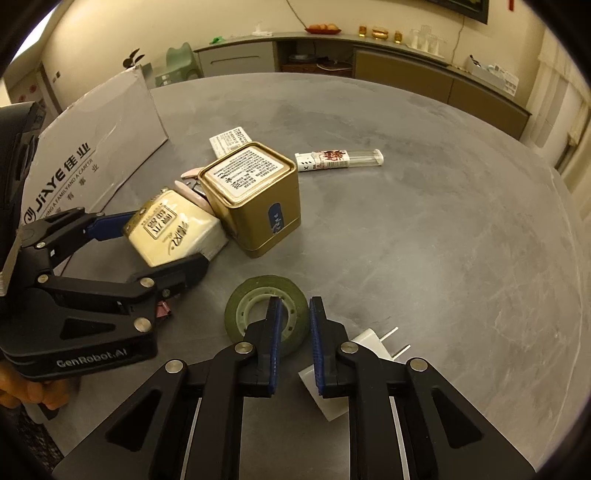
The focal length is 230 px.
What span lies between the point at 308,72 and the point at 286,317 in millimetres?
1516

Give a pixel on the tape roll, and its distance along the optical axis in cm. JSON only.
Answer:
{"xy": [237, 311], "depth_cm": 12.2}

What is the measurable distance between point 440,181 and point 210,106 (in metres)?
0.342

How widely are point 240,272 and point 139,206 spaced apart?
140mm

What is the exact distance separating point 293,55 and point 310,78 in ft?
4.119

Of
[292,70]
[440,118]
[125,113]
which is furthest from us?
[292,70]

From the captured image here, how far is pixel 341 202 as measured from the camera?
0.172 meters

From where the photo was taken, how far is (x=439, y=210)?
0.164 metres

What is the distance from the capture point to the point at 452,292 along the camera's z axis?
0.126m

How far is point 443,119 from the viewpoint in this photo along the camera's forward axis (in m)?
0.257

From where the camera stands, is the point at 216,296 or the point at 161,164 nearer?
the point at 216,296

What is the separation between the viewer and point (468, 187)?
178 mm

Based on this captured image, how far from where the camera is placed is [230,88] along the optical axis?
1.132ft

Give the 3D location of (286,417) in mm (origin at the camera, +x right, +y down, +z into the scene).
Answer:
(-3, 94, 98)

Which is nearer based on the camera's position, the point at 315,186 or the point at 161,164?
the point at 315,186

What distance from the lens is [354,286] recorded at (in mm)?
136

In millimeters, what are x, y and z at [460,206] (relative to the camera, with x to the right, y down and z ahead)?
(153, -35, 165)

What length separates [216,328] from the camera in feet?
0.417
